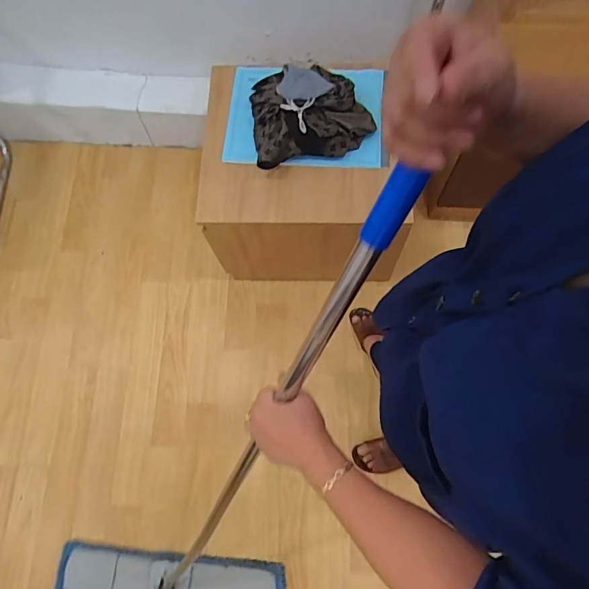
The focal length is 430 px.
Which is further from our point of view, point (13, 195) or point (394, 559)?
point (13, 195)

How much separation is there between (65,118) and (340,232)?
1027 millimetres

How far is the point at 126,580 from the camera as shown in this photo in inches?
43.95

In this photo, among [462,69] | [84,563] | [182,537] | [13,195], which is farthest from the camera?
[13,195]

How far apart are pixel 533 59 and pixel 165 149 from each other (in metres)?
1.153

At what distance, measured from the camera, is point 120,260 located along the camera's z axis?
150.7 cm

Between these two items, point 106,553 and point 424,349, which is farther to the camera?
point 106,553

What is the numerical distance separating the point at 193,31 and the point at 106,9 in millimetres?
213

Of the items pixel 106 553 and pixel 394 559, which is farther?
pixel 106 553

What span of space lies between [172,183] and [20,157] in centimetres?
54.1

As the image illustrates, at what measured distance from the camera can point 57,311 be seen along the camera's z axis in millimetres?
1426

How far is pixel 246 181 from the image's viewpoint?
107.5 cm

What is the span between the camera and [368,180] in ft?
3.540

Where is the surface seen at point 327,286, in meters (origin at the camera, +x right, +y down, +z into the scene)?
(0.109, -0.025, 1.428)

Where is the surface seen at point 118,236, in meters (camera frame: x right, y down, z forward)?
(-0.604, -0.200, 1.512)

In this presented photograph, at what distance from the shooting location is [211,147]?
52.29 inches

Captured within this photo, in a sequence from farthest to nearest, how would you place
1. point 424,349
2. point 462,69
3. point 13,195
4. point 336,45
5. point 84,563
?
point 13,195, point 336,45, point 84,563, point 424,349, point 462,69

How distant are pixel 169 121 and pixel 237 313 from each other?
2.216 feet

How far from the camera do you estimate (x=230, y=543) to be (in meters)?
1.190

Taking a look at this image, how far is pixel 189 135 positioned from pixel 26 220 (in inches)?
25.02

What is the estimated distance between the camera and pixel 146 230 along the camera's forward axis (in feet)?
5.040

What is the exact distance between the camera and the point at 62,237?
1470 millimetres

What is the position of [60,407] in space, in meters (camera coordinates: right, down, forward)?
(-0.690, 0.333, 1.277)
